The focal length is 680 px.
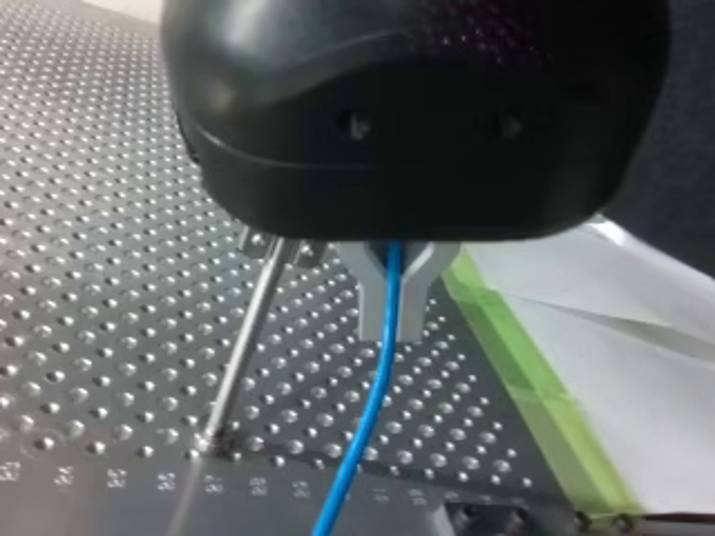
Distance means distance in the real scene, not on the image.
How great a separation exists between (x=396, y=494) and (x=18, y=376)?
0.181 meters

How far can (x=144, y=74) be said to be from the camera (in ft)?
2.157

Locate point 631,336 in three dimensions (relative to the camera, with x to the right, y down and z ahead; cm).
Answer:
(23.2, 5.8, 58.1)

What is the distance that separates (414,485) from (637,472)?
0.532 ft

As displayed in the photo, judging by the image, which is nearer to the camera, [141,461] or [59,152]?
[141,461]

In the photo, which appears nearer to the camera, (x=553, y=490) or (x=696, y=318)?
(x=553, y=490)

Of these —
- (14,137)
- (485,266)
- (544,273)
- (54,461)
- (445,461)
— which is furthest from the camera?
(544,273)

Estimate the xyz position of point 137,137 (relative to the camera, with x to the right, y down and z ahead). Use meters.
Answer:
(-0.175, -0.104, 0.540)

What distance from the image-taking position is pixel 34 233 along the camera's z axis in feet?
1.272

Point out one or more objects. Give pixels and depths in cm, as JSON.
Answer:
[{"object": "post", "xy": [237, 358], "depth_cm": 28.1}]

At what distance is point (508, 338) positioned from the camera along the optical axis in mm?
489

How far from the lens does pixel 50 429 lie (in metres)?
0.281

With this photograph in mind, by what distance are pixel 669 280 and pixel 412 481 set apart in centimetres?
53.3

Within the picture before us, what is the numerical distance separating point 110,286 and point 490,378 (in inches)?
9.38

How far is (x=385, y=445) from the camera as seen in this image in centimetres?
34.7

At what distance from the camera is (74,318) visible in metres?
0.342

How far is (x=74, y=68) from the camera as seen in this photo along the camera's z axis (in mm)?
609

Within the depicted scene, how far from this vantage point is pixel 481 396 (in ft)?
1.365
